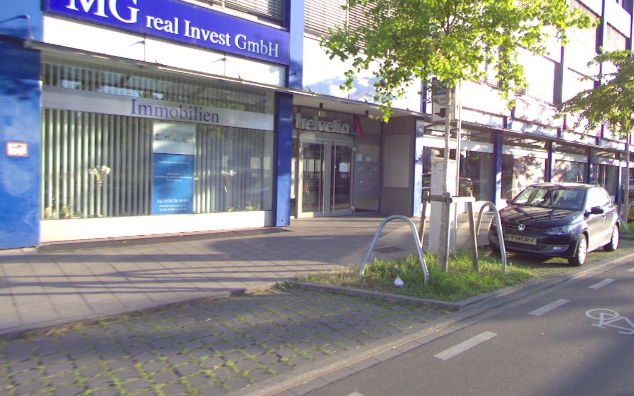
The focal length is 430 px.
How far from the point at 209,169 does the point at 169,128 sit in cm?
136

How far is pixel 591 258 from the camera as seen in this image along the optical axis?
27.0ft

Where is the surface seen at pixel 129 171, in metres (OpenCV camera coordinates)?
(-3.69, -0.51, 8.40)

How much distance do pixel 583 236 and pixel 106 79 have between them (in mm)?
9225

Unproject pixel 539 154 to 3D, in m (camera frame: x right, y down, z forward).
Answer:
(9.90, -1.88, 18.97)

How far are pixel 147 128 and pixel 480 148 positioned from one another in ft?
38.9

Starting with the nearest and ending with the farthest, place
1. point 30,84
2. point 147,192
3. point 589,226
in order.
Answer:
point 30,84
point 589,226
point 147,192

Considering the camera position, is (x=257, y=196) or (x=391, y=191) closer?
(x=257, y=196)

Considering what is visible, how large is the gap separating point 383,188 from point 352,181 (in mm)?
1396

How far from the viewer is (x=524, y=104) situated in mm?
16504

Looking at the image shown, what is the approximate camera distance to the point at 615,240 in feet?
30.9

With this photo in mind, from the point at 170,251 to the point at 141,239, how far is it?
3.79 ft

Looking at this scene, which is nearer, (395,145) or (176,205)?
(176,205)

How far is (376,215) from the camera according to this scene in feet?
42.2

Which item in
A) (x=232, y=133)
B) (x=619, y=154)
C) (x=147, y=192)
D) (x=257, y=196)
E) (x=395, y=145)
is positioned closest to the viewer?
(x=147, y=192)

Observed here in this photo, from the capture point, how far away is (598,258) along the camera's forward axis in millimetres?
8387

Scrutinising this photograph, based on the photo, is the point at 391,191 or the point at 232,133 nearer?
the point at 232,133

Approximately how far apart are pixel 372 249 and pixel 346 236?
44.3 inches

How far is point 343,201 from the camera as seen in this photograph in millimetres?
15924

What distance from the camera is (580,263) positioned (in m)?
7.80

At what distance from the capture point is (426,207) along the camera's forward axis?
6645 millimetres

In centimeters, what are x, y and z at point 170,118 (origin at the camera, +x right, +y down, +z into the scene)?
(-287, -151, 832)

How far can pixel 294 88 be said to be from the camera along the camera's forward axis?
879cm
